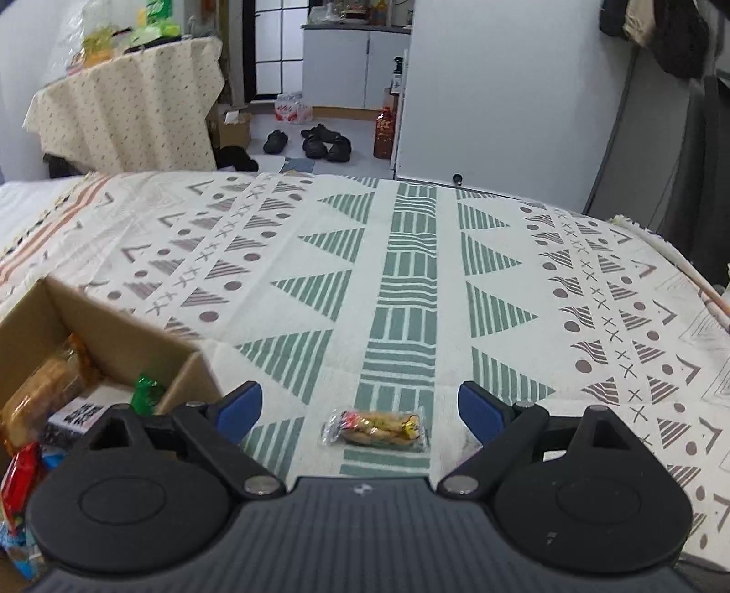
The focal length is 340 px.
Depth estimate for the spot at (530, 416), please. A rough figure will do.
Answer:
3 inches
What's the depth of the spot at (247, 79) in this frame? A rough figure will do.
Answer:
100 inches
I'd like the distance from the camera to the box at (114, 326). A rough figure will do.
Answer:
6 inches
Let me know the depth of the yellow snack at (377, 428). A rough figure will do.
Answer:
8 inches
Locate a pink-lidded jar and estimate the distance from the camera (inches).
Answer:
no pink-lidded jar in view
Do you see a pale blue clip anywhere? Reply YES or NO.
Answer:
NO
